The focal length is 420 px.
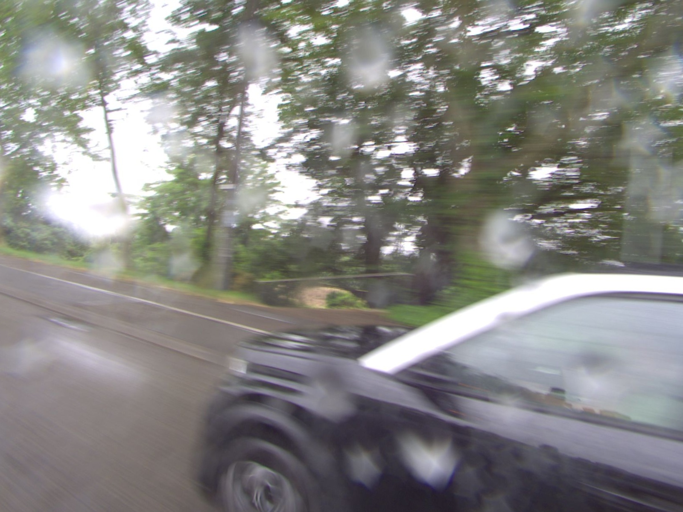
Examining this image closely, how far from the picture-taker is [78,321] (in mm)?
7733

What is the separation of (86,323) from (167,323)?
4.50 ft

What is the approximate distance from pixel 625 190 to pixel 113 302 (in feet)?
36.9

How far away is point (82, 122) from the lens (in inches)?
795

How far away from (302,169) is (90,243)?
177 feet

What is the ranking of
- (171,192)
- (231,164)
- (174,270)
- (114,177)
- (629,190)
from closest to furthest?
(629,190) < (231,164) < (114,177) < (174,270) < (171,192)

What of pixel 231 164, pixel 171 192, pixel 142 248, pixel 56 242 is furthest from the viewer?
pixel 56 242

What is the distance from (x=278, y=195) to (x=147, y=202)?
36.1 feet

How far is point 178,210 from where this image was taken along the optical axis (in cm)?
3623

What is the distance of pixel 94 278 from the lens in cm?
1340

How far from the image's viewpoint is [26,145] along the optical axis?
1944cm

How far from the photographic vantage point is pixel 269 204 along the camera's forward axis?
38.3m

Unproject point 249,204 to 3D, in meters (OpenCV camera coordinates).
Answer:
(-7.84, -4.28, 36.81)

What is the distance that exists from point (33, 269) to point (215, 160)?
9989mm

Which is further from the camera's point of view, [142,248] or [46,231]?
[46,231]

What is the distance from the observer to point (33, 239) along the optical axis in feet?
123

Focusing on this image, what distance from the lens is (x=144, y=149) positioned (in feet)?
50.9

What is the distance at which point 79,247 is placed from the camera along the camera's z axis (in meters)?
54.5

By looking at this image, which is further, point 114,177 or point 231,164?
point 114,177

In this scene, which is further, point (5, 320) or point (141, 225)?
point (141, 225)

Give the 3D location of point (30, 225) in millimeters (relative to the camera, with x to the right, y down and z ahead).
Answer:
(-30707, -2821, 42797)

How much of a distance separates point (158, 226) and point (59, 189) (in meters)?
13.4

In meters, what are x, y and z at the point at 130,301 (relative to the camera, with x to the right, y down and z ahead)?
(-4.78, 0.99, 9.74)
